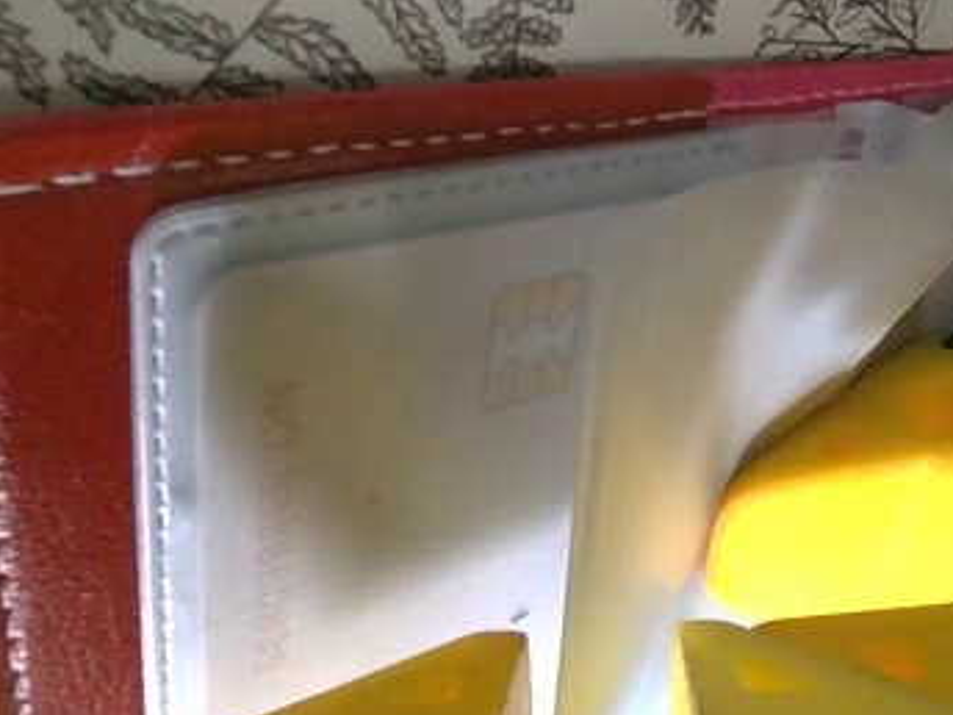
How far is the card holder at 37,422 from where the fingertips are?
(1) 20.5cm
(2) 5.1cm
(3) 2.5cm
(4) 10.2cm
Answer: 2
